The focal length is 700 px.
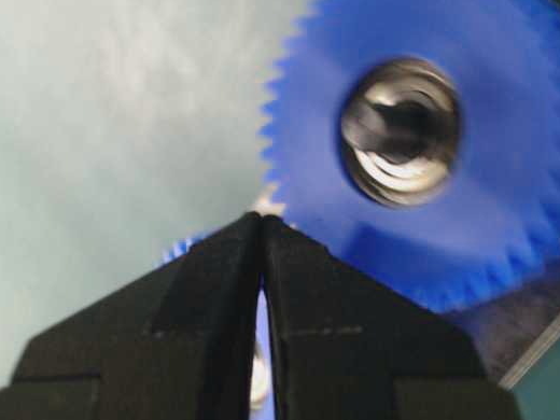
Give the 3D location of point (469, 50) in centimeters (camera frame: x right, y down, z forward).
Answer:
(3.8, -3.2, 14.3)

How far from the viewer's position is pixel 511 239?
14.0cm

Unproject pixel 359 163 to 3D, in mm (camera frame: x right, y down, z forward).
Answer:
(18, -11, 161)

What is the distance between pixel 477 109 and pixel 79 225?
218 millimetres

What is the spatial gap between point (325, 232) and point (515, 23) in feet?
0.20

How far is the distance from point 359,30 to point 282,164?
0.04 metres

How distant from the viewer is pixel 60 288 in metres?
0.33

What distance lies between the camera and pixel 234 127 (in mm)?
259

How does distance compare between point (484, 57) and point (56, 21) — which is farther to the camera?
point (56, 21)

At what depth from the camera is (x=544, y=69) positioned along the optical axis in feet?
0.44

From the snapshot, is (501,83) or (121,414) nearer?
(121,414)

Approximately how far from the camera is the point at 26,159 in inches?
13.09

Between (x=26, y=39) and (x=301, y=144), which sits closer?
(x=301, y=144)

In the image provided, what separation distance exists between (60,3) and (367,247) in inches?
8.37

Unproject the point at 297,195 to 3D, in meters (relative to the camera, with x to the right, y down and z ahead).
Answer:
(0.004, -0.003, 0.168)

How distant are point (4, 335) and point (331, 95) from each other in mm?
263

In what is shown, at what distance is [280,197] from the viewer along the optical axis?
0.560ft

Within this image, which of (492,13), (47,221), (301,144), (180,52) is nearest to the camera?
(492,13)

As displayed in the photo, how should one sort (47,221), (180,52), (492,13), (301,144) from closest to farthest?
(492,13) → (301,144) → (180,52) → (47,221)

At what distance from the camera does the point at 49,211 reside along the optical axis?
32.7 cm

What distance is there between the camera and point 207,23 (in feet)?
0.86

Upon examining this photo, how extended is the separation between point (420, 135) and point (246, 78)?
115mm

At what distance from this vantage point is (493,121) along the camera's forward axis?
142 millimetres
